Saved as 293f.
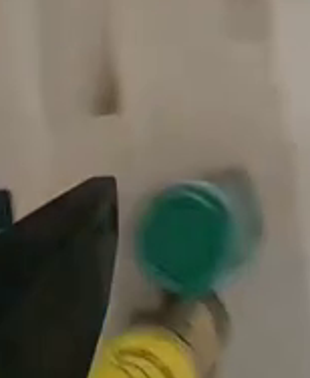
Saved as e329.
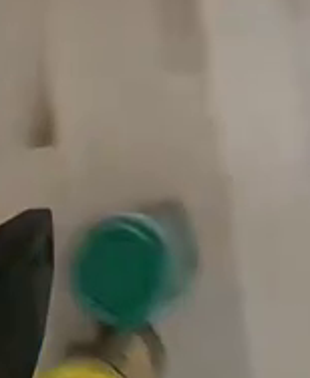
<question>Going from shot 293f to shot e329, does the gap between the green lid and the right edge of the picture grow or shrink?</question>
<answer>grow</answer>
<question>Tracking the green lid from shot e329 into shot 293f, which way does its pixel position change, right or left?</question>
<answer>right</answer>
